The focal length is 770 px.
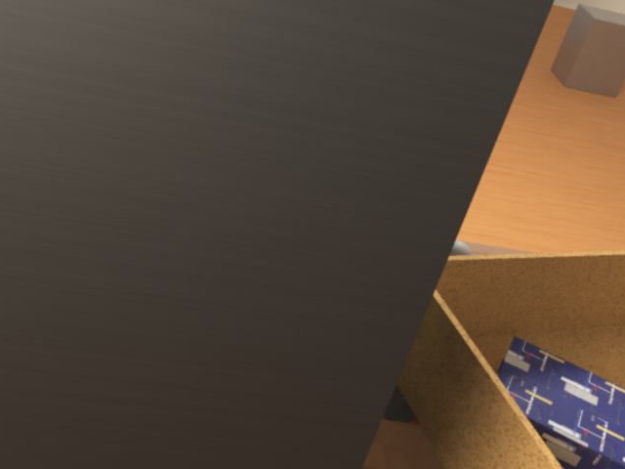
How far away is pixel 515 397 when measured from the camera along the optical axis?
763 mm

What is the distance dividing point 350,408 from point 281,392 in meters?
0.042

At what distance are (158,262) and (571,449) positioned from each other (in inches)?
20.75

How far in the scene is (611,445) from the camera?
29.08 inches

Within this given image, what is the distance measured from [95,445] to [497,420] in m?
0.349

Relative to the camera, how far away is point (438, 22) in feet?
1.018

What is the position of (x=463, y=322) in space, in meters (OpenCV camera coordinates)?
(0.170, 0.100, 0.862)

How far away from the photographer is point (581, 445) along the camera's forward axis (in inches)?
28.74

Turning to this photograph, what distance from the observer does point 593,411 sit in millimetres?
773

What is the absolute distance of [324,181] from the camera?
34.9 centimetres

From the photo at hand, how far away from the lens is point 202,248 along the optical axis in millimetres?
366

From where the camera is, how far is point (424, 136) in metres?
0.339

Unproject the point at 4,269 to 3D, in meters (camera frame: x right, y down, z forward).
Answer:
(-0.145, 0.016, 0.364)

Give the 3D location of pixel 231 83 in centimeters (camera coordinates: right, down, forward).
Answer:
(-3.3, -6.3, 31.9)

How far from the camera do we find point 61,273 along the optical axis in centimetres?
36.8
